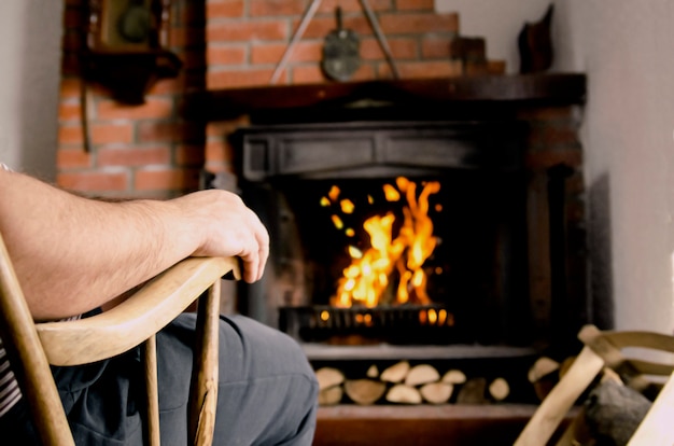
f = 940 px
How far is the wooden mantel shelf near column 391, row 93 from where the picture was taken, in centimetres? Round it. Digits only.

280

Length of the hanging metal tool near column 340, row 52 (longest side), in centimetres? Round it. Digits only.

23

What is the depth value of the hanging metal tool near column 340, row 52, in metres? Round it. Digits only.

2.95

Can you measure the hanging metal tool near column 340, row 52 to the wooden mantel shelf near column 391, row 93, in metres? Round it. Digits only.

0.26

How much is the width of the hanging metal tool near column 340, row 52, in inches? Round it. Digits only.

4

